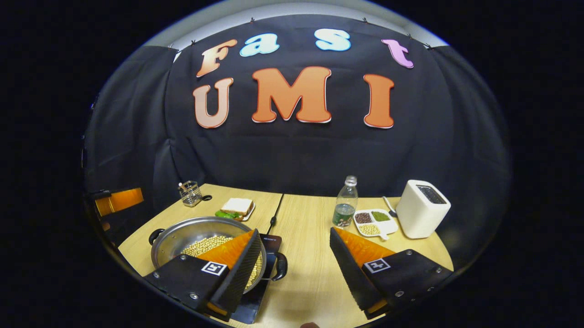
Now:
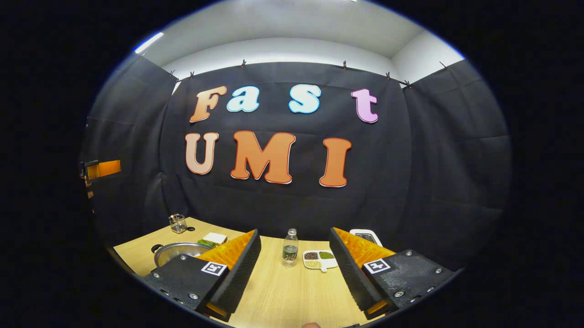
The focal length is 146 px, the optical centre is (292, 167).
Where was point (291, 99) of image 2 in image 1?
[317, 39]
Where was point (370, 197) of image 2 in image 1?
[417, 146]
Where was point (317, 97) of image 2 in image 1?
[347, 39]
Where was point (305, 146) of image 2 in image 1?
[343, 82]
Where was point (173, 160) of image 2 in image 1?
[181, 122]
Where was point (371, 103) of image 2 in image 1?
[403, 51]
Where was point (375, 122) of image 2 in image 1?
[412, 68]
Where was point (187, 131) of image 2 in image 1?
[195, 87]
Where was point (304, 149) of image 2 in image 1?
[342, 84]
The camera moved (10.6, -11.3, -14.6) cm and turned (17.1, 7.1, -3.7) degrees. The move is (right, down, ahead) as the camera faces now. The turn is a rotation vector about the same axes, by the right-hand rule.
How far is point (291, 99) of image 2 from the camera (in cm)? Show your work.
Match in image 1: (317, 39)
Lens distortion: too large to triangulate
Estimated depth ≈ 79.3 cm
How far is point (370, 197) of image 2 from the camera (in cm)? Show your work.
Match in image 1: (417, 146)
Lens distortion: too large to triangulate
Estimated depth ≈ 77.2 cm
